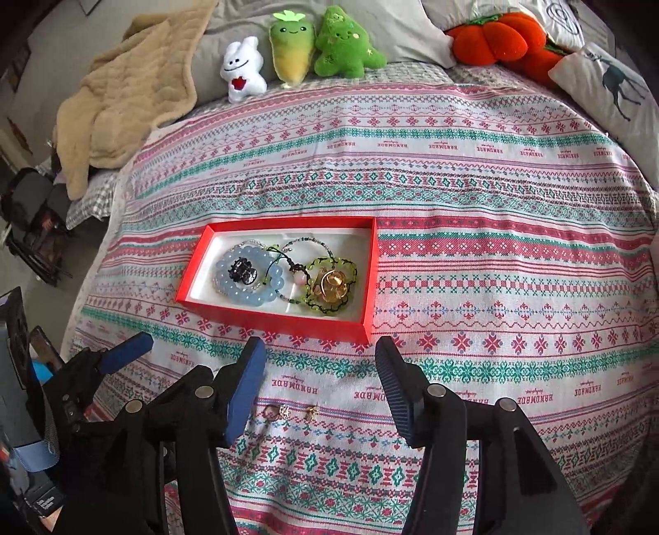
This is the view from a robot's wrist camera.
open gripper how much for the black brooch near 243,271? roughly 27 mm
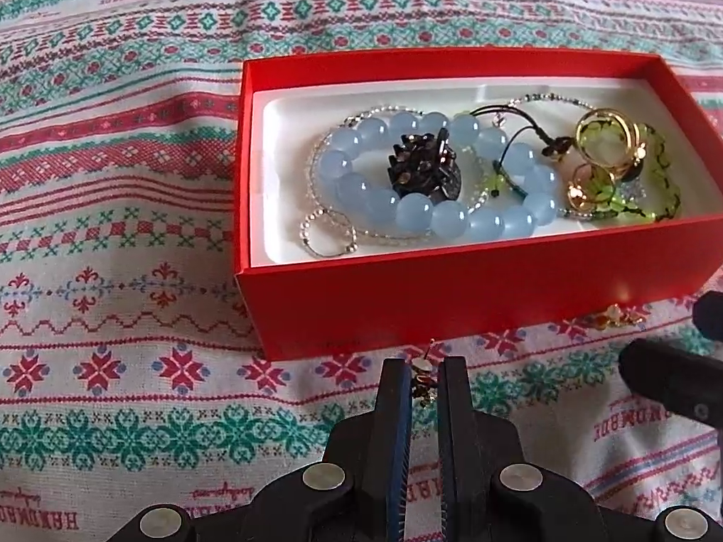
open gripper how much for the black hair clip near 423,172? roughly 22 mm
